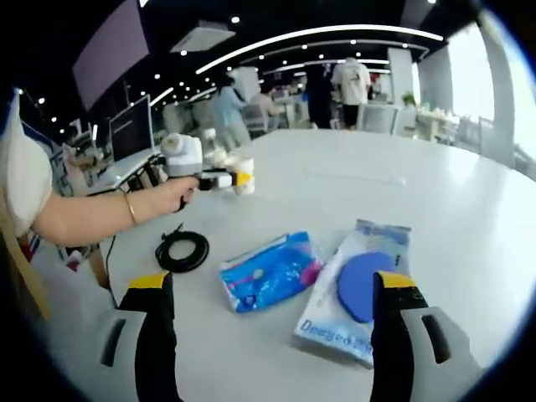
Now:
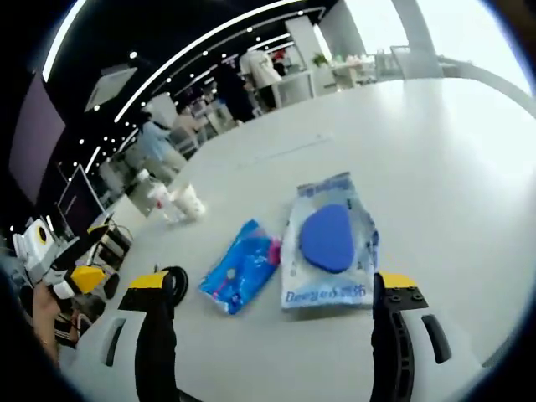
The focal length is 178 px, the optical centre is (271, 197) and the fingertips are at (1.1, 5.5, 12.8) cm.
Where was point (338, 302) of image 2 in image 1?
[348, 351]
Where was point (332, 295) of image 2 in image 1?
[346, 342]
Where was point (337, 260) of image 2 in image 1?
[365, 310]
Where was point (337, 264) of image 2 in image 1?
[364, 314]
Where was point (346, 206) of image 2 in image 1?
[394, 260]
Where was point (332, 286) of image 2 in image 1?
[350, 333]
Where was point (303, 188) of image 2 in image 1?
[362, 223]
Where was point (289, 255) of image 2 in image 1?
[323, 284]
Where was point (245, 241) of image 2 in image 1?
[288, 249]
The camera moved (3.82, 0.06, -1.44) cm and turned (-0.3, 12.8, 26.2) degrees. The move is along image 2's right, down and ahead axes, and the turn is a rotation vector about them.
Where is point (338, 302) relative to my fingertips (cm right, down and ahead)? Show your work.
Match in image 1: (348, 351)
Lens distortion: too large to triangulate
Estimated depth ≈ 14.4 cm
Right of the camera ≈ 6.6 cm
Down from the camera ≈ 10.4 cm
From the fingertips = (right, down, depth) − fingertips = (6.6, 10.4, 14.4) − (1.1, 5.5, 12.8) = (5.5, 4.9, 1.6) cm
Between the fingers? no
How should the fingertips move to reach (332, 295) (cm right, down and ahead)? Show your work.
Match in image 1: (346, 342)
Lens distortion: too large to triangulate
Estimated depth ≈ 15.5 cm
Right of the camera ≈ 6.3 cm
Down from the camera ≈ 10.1 cm
From the fingertips = (right, down, depth) − fingertips = (6.3, 10.1, 15.5) − (1.1, 5.5, 12.8) = (5.2, 4.6, 2.7) cm
Between the fingers? no
